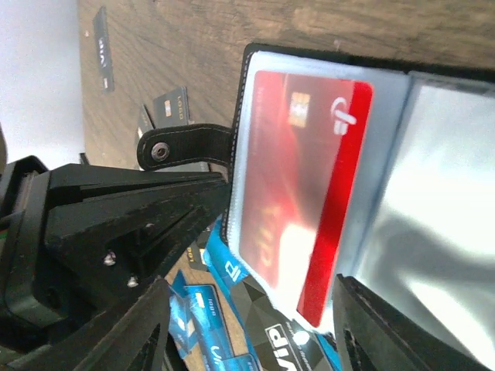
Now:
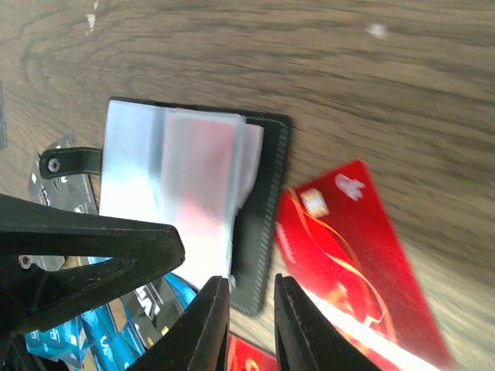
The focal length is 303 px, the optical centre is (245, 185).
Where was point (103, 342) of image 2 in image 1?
[214, 351]
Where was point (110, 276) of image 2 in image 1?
moved
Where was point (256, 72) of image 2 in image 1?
out of view
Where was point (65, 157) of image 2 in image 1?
[177, 139]
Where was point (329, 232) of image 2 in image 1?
out of view
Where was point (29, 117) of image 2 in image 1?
[134, 56]
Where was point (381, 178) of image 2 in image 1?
out of view
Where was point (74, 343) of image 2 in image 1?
[182, 327]
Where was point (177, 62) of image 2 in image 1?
out of view
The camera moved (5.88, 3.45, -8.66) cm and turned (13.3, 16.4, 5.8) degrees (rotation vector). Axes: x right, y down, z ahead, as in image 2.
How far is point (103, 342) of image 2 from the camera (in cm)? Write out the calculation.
In image 1: (214, 351)
Lens distortion: small
Without the rotation = (214, 351) rotated by (-13.3, -16.4, -5.8) degrees = (132, 485)
Parallax in y = 485 - 342 = 143 px
Pixels from centre = 485 - 185 = 300 px
Depth = (focal length × move down - pixels from centre × move ahead) / parallax = (303 × 3.45 - 300 × (-8.66)) / 143 = (1045.35 - (-2598)) / 143 = 3643.35 / 143 = 25.5 cm
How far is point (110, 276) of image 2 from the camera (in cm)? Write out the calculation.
In image 1: it moved, so can't triangulate
Depth ≈ 10.1 cm
